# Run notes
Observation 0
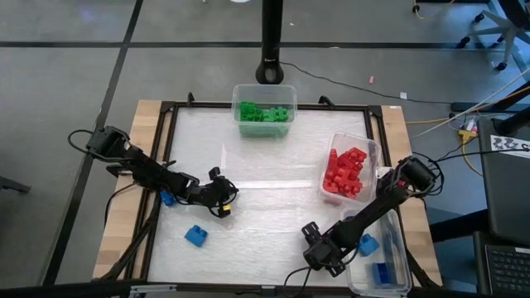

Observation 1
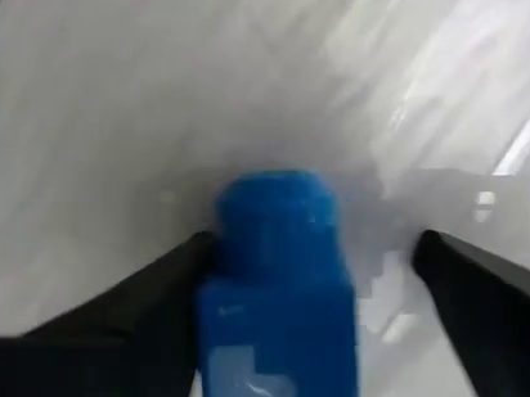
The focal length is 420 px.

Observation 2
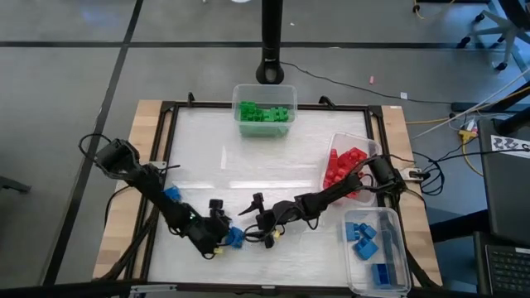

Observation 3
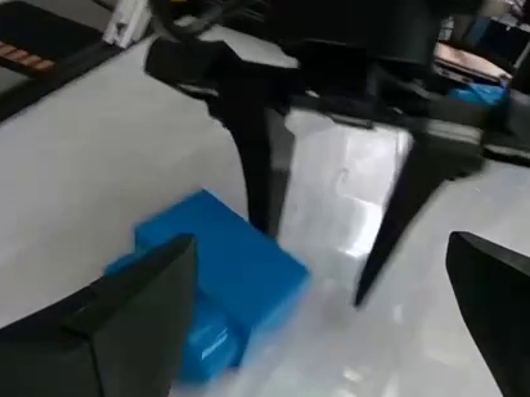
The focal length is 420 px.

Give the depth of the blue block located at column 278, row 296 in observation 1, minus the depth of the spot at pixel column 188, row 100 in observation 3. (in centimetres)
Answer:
-23.0cm
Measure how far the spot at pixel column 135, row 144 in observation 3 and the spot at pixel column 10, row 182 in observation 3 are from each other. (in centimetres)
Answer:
7.0cm
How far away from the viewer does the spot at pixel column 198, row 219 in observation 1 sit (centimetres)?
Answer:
10.2cm
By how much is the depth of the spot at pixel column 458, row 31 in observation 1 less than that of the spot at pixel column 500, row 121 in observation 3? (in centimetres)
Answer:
6.1cm
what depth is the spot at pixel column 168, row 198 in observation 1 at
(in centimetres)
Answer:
10.1cm
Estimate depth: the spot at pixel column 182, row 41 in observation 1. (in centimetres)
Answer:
9.4cm
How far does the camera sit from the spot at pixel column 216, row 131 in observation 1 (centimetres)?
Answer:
9.7cm
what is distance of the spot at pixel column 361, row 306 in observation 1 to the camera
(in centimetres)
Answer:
10.3cm
